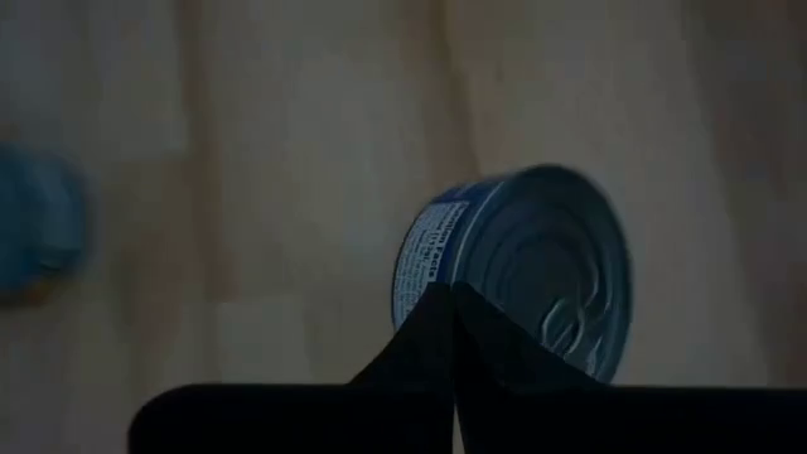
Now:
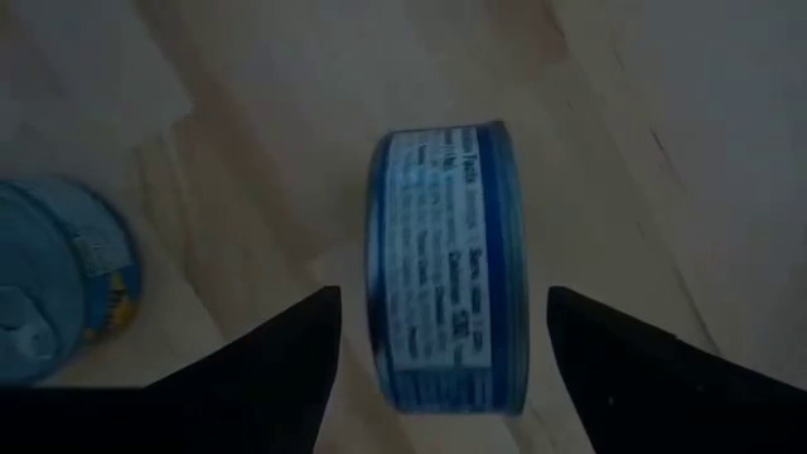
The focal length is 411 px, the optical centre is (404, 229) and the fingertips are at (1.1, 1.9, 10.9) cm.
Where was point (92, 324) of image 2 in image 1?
[15, 288]
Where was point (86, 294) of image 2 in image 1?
[19, 260]
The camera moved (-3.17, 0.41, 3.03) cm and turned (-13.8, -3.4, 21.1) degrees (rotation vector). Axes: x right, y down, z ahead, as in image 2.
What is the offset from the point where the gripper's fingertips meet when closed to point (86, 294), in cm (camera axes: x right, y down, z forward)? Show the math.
Match in image 1: (19, 260)
Lens distortion: small
Without the rotation = (19, 260) rotated by (13.8, 3.4, -21.1) degrees = (88, 287)
Disparity in y = 287 - 294 = -7 px, too small to triangulate
Estimated depth ≈ 15.9 cm
Right of the camera ≈ -12.5 cm
Down from the camera ≈ 2.5 cm
From the fingertips = (right, down, depth) - fingertips = (-12.5, 2.5, 15.9) - (1.1, 1.9, 10.9) = (-13.6, 0.6, 5.0) cm
Is that point where the fingertips would close? no
